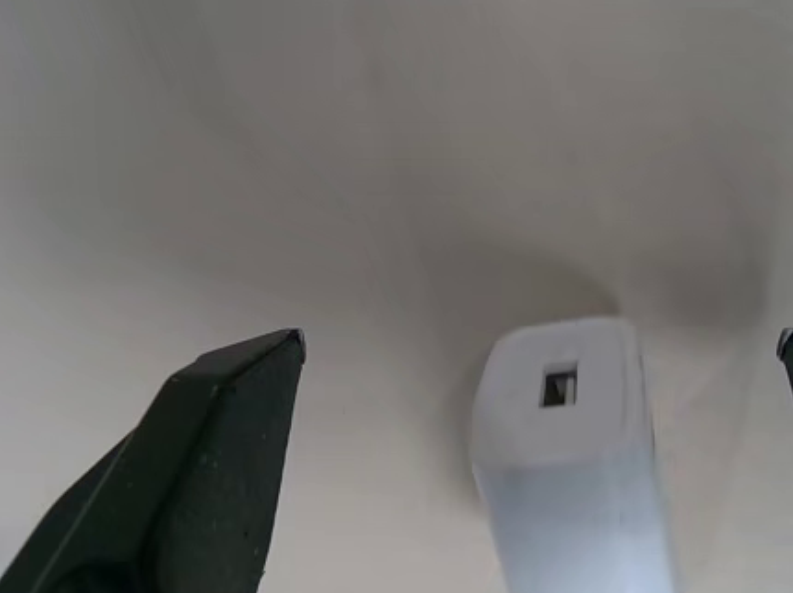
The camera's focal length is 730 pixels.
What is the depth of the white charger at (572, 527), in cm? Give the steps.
True size ≈ 2.4 cm
Edge pixels: (495, 540), (664, 512)
Apparent size = √((664 − 495)² + (540 − 512)²) = 171 px
Depth = focal length × true size ÷ apparent size = 730 × 2.4 ÷ 171 = 10.2 cm
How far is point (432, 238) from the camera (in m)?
0.12
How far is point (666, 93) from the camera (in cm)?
10.5
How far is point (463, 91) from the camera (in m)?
0.11
